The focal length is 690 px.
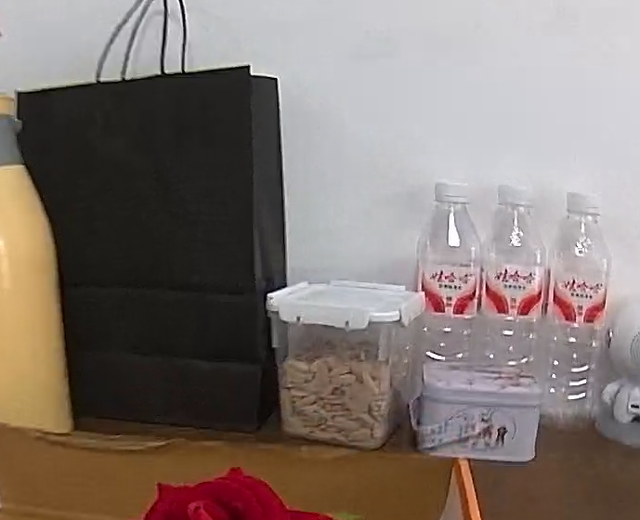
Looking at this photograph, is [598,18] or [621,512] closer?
[621,512]

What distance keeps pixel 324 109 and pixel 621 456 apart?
17.24 inches

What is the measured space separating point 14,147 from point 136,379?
24.8 centimetres

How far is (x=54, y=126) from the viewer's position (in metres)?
0.64

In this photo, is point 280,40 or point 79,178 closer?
point 79,178

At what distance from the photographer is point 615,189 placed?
65.3 centimetres

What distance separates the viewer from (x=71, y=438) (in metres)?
0.42

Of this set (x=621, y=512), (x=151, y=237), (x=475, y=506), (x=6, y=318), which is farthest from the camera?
(x=151, y=237)

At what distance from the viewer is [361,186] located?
69.6 cm

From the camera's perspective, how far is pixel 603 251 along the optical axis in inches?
24.56

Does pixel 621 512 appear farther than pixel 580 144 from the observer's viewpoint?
No

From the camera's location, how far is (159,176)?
615mm

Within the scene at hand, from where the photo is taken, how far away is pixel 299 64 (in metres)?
0.69

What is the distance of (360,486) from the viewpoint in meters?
0.41

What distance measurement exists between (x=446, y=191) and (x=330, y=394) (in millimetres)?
223

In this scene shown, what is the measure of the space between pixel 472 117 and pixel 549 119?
0.255 feet

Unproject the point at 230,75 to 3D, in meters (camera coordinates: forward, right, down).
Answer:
(0.580, -0.072, -0.161)

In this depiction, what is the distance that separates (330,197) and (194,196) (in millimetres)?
154

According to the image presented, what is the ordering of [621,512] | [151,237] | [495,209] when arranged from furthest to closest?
[495,209], [151,237], [621,512]

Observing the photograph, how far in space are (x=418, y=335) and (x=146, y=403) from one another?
0.27 meters

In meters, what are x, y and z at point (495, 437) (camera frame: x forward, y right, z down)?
(0.567, 0.153, 0.146)

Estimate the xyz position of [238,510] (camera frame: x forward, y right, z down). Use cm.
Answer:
(13.8, -1.7, 5.2)

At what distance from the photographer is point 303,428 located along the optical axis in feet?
1.97
